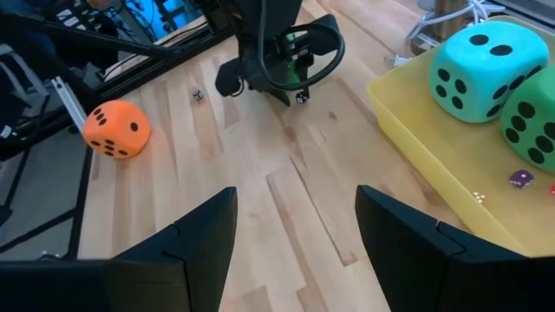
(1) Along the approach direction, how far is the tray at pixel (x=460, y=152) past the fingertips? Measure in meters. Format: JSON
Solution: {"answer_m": 0.209}
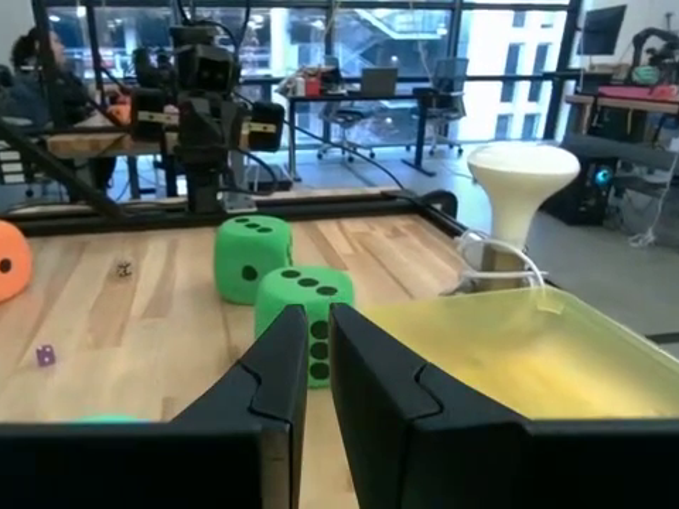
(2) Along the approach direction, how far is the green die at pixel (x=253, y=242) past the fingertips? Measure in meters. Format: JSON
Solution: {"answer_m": 0.360}
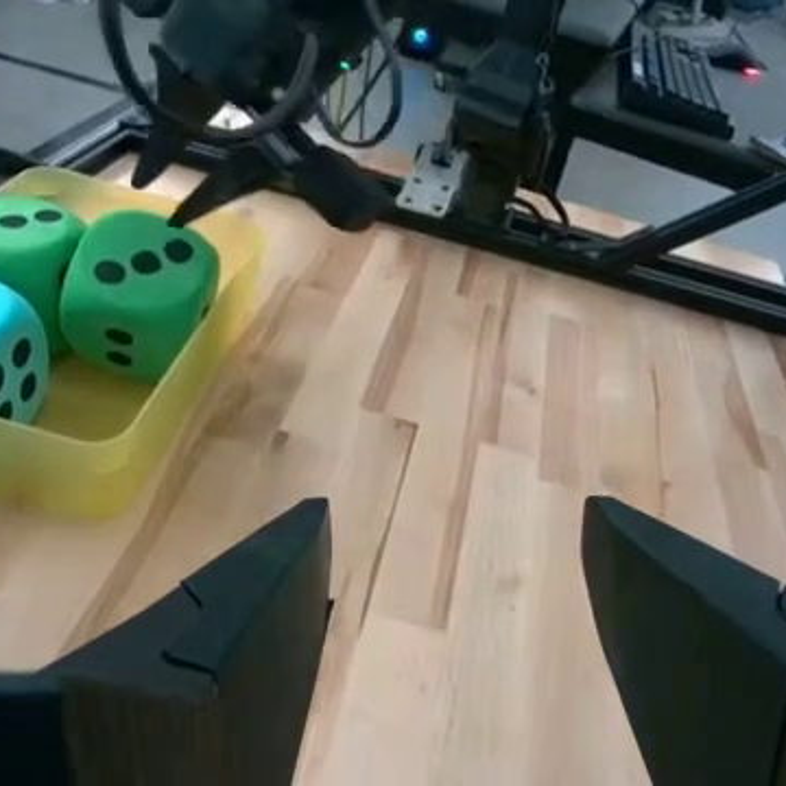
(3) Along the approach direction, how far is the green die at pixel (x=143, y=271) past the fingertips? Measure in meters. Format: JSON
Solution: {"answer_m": 0.328}
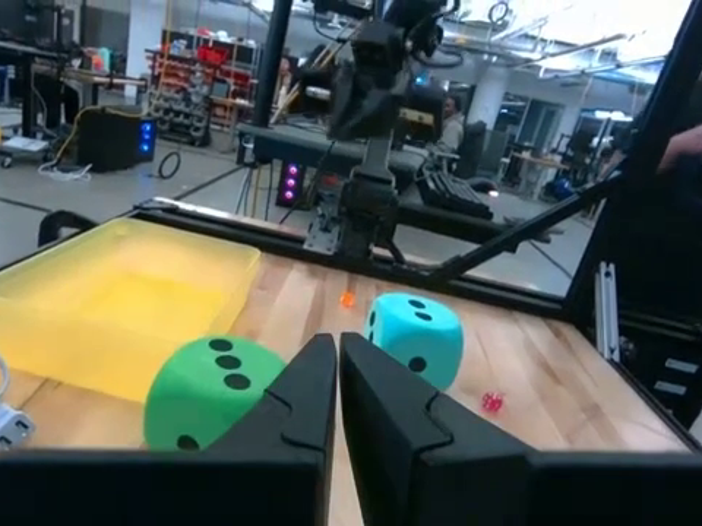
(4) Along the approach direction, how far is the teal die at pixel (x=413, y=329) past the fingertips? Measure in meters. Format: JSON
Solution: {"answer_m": 0.283}
